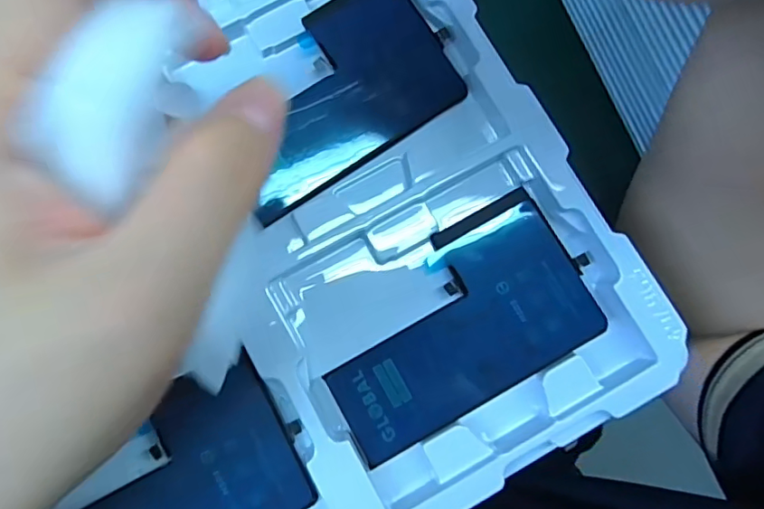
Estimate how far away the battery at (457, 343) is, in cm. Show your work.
Edges: (332, 395), (569, 254)
Actual span ≈ 11.0 cm
Span in the image = √((569 − 332)² + (395 − 254)²) = 276 px
Focal length ≈ 530 px
Depth = focal length × actual span ÷ span in the image = 530 × 11.0 ÷ 276 = 21.1 cm
